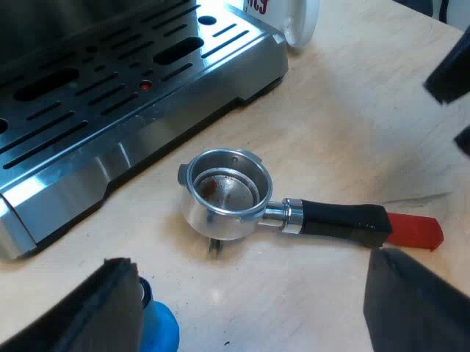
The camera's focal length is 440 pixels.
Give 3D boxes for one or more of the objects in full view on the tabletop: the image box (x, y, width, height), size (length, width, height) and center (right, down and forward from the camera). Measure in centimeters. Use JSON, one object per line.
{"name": "metal portafilter", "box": [178, 149, 213, 101], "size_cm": [15.3, 5.8, 6.9], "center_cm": [3.8, 2.8, 32.2]}

